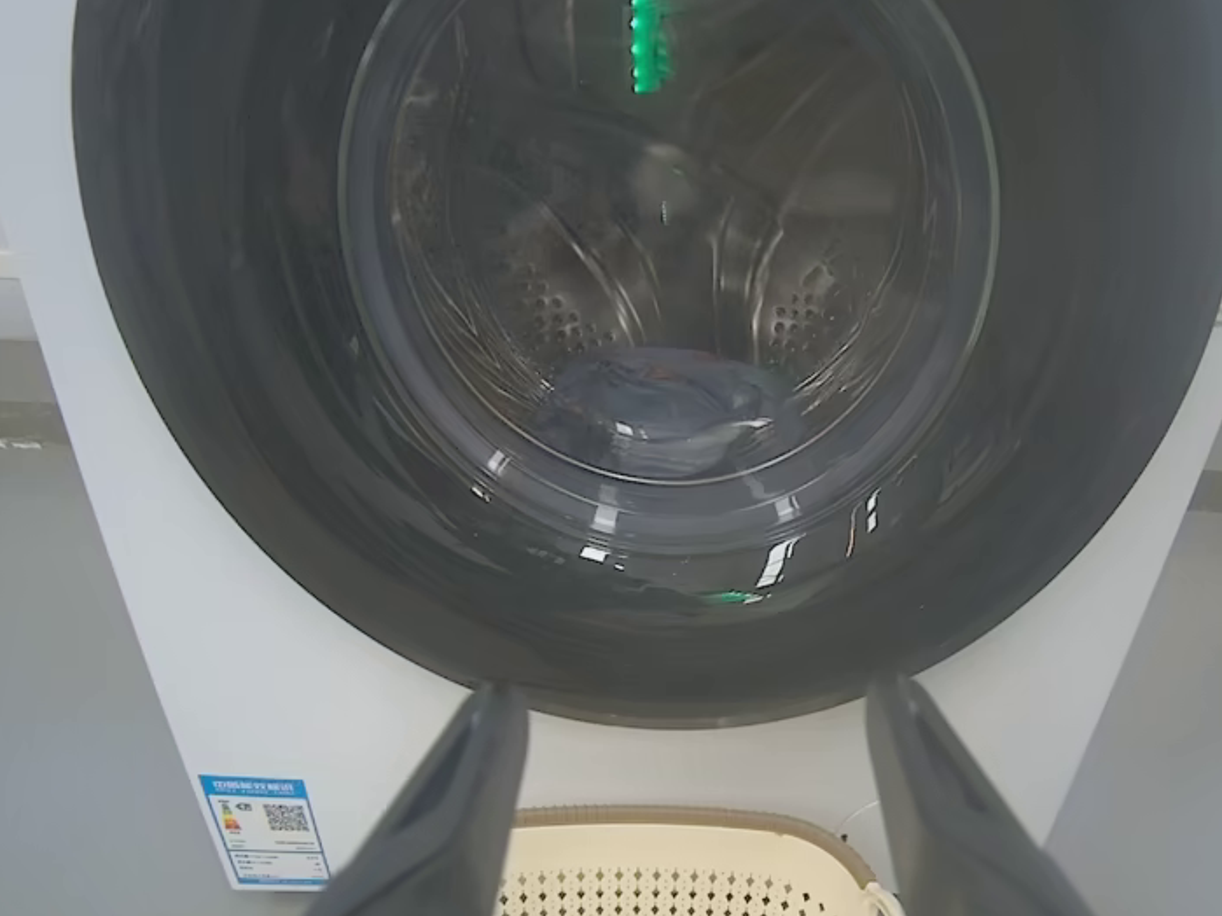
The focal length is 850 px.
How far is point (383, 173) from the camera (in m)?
0.365
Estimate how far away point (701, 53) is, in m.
0.353
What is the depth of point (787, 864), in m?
0.519
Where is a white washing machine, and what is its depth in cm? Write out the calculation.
Pixel: (422, 226)
Opposite edges: (63, 414), (1221, 414)
Size in the image = 1221 - 63 = 1158 px
Physical size ≈ 56.2 cm
Distance from the camera = focal length × physical size / size in the image = 850 × 56.2 / 1158 = 41.3 cm
